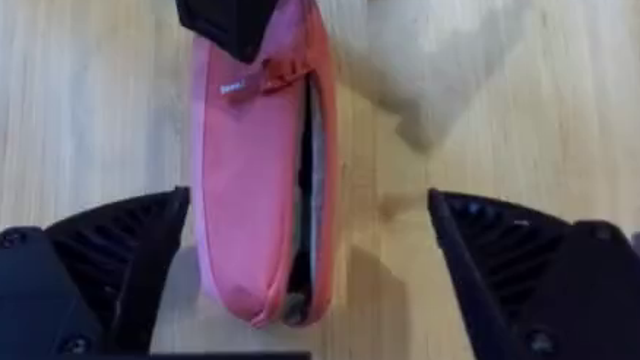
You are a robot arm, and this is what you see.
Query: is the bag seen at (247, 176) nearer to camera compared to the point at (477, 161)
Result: Yes.
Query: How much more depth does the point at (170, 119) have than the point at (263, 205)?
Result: Roughly 7.2 cm.
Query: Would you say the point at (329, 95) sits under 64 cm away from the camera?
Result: Yes.
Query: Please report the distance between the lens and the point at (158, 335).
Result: Roughly 34.5 cm.
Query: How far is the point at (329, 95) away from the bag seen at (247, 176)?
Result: Roughly 6.5 cm.
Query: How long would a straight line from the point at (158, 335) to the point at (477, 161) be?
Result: Roughly 25.4 cm.
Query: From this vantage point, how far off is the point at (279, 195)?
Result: Roughly 28.8 cm.
